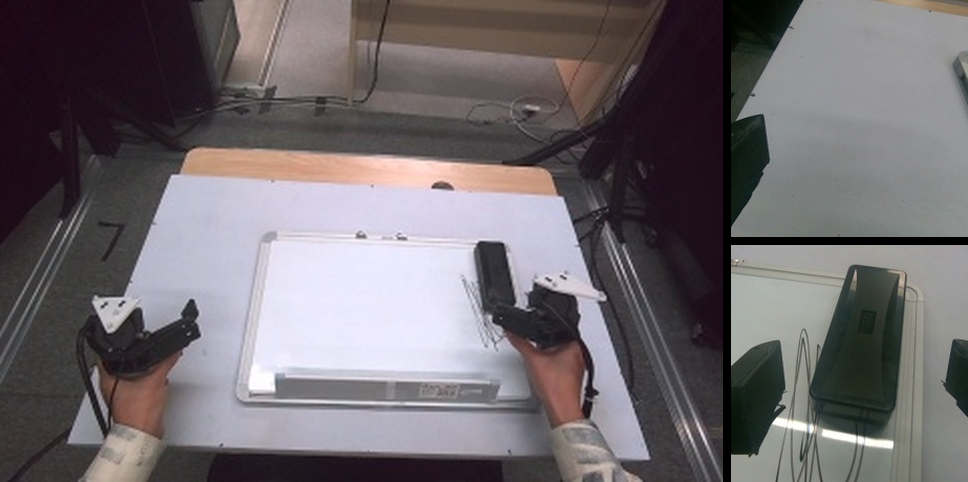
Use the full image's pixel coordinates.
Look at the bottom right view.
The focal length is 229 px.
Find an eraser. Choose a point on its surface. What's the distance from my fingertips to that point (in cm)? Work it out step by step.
Where the fingertips would meet: pixel (867, 369), depth ≈ 11.2 cm
Eraser: pixel (863, 335), depth ≈ 15.4 cm
Ahead = object depth - fingertip depth = 15.4 - 11.2 = 4.2 cm
Right of the fingertips ≈ 0.1 cm
Down from the fingertips ≈ -2.0 cm
Straight-line distance = √(ahead² + right² + down²) = √(4.2² + 0.1² + (-2.0)²) = 4.7 cm
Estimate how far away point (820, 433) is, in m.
0.149
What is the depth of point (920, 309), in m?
0.203
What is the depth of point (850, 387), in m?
0.133
